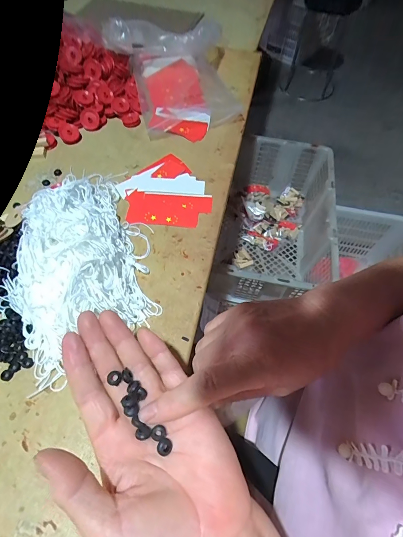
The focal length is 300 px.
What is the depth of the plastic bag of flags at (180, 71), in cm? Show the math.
Edge pixels: (102, 26), (240, 113)
Actual size ≈ 27.0 cm
Size in the image = √((240 - 102)² + (113 - 26)²) = 163 px
Depth = focal length · actual size / size in the image = 300 · 27.0 / 163 = 49.7 cm
